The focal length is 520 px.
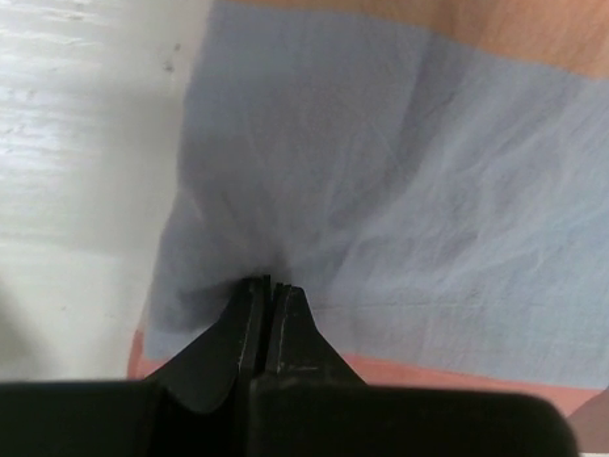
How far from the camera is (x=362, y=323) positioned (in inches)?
6.37

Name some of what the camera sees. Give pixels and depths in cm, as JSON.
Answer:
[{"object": "blue cloth", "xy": [462, 180], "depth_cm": 13.8}]

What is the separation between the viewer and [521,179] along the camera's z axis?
5.58 inches

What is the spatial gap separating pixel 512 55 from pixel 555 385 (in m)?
0.137

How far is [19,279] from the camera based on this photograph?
138 mm

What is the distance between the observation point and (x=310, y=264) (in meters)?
0.145

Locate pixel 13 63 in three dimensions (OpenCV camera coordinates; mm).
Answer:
(-61, -34, 106)

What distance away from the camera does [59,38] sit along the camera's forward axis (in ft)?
0.345

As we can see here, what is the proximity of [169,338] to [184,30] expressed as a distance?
8.8cm

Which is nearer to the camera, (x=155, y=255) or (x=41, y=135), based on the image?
(x=41, y=135)

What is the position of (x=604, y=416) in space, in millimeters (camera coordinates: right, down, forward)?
(130, 82, 223)

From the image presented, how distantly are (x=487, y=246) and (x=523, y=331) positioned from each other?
46mm

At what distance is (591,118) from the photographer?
137mm

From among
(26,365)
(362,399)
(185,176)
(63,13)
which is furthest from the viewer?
(26,365)

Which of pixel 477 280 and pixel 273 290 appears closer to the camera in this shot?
pixel 273 290

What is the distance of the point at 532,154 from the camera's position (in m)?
0.139

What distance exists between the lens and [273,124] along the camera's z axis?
12.2 cm
